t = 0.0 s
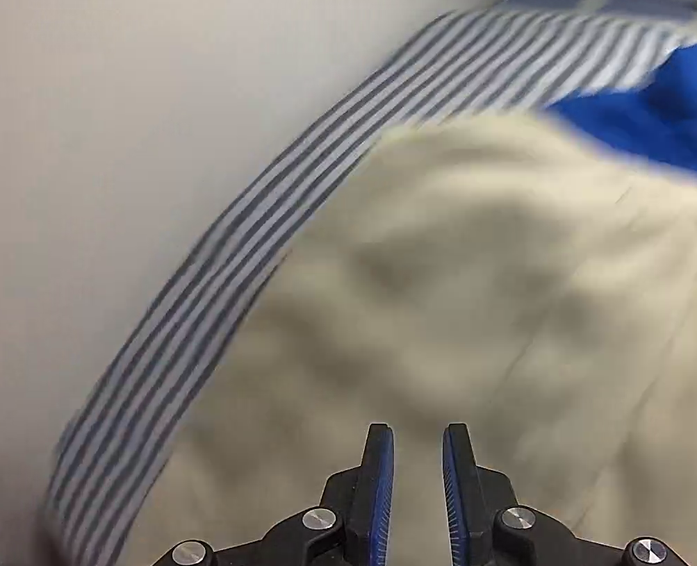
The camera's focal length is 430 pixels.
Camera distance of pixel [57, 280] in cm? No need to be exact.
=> Roughly 36 centimeters.
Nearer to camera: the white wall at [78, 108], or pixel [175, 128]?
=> The white wall at [78, 108] is closest.
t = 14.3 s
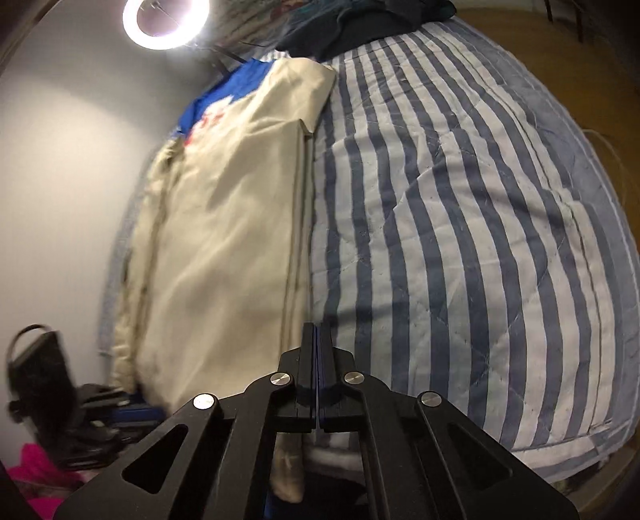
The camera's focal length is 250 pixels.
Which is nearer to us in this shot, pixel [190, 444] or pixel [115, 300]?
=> Pixel [190, 444] is closer to the camera.
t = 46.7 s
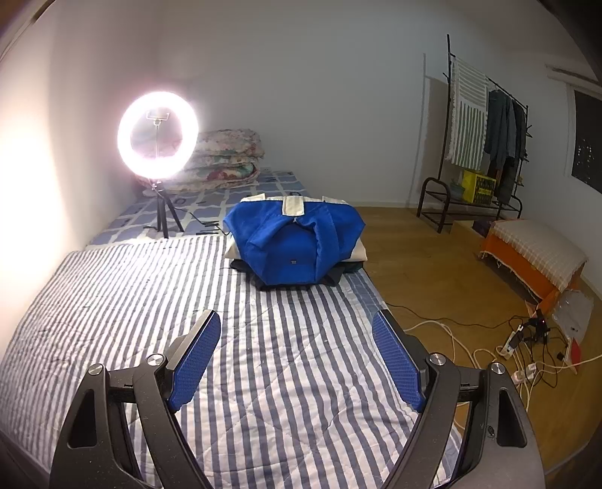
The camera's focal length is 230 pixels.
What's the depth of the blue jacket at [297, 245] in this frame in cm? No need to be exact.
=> Approximately 46 centimeters.
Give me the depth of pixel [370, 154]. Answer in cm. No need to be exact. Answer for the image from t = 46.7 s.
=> It's roughly 201 centimeters from the lens.
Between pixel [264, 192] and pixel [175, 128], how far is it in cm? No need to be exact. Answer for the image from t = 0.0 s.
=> About 12 centimeters apart.
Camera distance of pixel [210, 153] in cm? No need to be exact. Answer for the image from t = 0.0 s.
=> Close to 42 centimeters.
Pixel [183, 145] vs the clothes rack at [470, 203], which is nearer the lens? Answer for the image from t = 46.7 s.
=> pixel [183, 145]
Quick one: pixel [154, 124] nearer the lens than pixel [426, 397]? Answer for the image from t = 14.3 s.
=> No
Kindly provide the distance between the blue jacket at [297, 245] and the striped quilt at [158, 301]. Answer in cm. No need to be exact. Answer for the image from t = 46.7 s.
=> 32 centimeters
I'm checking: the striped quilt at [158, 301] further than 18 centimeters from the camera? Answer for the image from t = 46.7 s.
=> Yes
